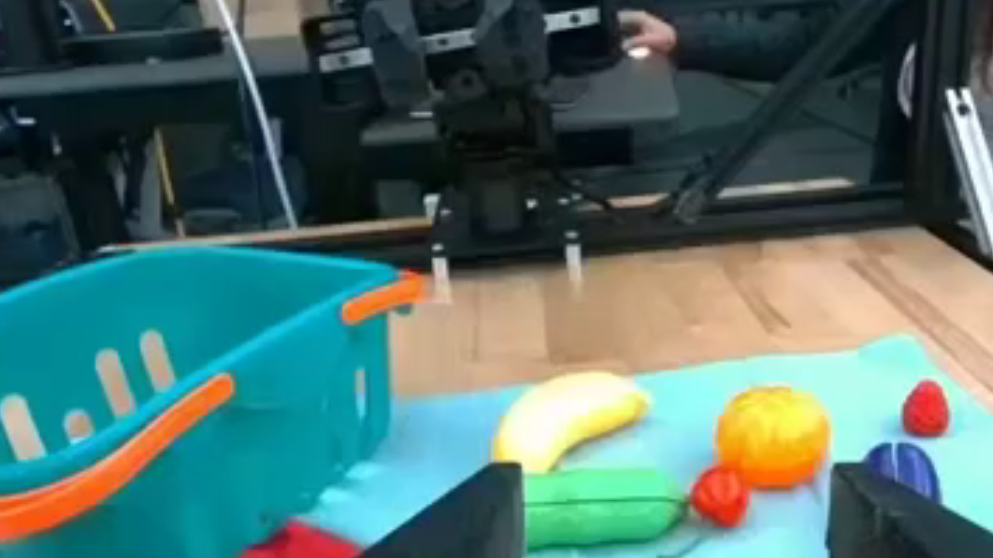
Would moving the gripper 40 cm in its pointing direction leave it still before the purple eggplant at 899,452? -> no
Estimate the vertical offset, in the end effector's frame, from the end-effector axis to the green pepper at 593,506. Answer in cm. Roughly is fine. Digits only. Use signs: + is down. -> 13
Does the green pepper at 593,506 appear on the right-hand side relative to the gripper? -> no
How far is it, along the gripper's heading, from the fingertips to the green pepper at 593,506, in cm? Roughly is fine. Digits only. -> 23
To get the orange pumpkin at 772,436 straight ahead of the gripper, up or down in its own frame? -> down
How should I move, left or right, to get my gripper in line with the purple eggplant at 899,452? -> right
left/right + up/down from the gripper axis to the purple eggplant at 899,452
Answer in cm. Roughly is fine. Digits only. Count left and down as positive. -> [-11, 11]
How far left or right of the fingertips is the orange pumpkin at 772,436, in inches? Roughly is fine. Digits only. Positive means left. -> -3
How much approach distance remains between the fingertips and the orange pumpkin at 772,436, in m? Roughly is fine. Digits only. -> 0.27
